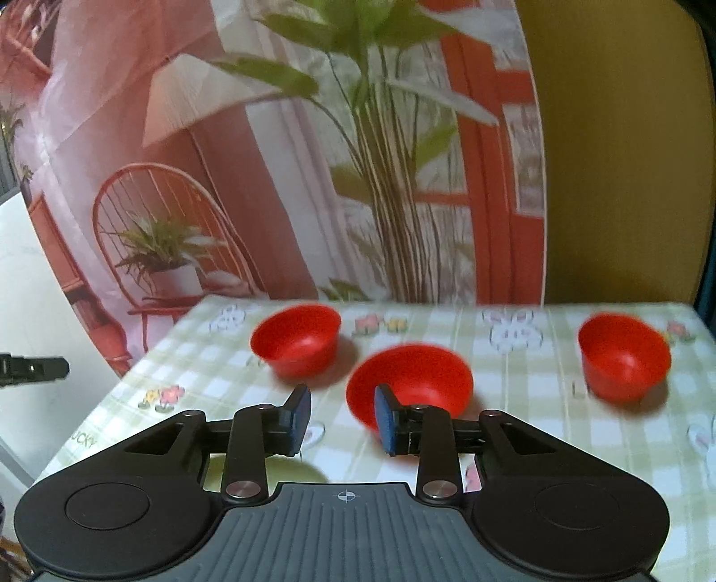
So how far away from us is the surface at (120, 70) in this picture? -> approximately 391 millimetres
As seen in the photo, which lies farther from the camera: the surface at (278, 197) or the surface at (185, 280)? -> the surface at (185, 280)
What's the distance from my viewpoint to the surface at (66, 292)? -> approximately 810 millimetres
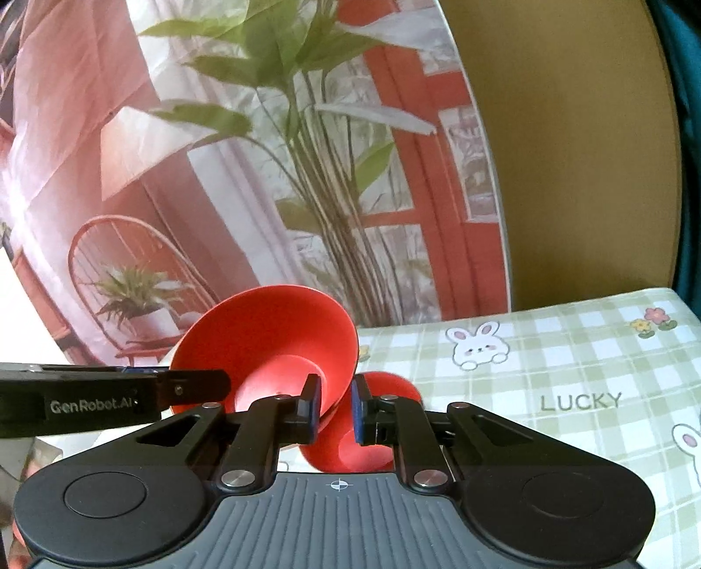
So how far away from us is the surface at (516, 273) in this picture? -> approximately 436 millimetres
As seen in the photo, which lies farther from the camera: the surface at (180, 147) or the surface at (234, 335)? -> the surface at (180, 147)
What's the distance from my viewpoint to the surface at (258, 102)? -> approximately 362 millimetres
